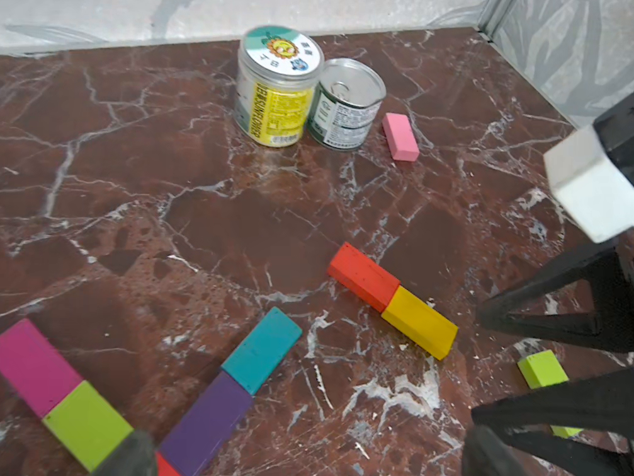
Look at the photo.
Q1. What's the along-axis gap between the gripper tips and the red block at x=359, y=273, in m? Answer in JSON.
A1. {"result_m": 0.246}

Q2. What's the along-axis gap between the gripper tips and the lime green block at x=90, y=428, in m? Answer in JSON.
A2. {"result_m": 0.112}

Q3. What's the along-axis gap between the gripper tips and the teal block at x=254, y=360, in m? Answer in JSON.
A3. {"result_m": 0.165}

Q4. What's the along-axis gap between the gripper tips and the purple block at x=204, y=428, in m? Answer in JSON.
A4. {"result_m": 0.122}

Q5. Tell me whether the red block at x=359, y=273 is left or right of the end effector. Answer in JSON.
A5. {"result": "right"}

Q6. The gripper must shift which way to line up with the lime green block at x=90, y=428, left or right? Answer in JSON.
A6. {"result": "left"}

